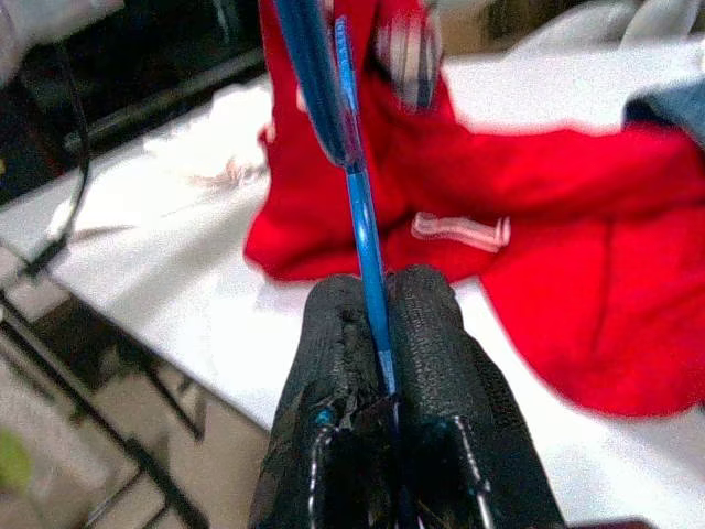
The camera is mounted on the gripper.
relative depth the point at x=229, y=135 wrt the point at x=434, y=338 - 534 mm
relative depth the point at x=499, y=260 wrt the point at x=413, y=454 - 242 mm
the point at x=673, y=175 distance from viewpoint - 277 mm
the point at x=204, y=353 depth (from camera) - 317 mm
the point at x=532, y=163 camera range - 299 mm
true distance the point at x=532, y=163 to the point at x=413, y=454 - 278 mm
